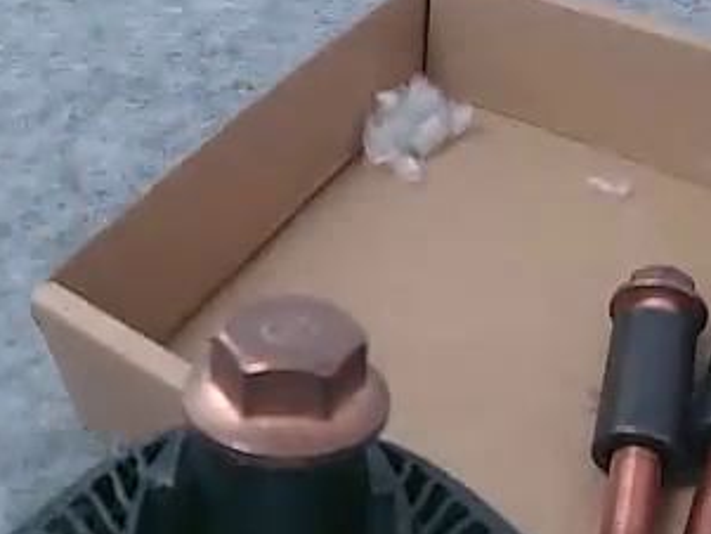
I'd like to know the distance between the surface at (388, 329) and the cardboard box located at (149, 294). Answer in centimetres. About 6.0 cm.
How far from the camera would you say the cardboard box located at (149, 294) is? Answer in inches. About 10.2 in.
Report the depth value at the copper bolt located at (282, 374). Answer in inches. About 4.3 in.
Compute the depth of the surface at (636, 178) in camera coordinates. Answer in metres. About 0.304 m.
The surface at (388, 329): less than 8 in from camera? No.
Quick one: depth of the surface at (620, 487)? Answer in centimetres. About 22.2 cm.
